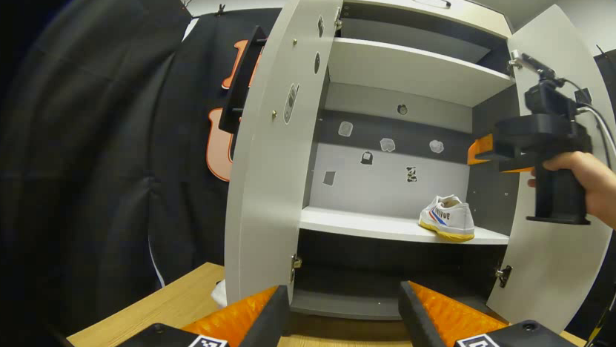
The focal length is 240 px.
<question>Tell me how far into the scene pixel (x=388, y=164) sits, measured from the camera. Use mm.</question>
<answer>approximately 676 millimeters</answer>
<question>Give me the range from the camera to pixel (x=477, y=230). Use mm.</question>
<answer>approximately 454 millimeters</answer>
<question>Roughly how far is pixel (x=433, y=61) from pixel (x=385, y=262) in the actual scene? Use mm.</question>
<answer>approximately 662 millimeters</answer>
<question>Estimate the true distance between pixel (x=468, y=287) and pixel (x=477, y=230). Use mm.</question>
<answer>approximately 195 millimeters</answer>
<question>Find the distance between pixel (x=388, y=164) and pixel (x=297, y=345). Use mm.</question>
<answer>approximately 612 millimeters</answer>
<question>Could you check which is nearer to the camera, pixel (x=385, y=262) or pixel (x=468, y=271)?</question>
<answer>pixel (x=468, y=271)</answer>
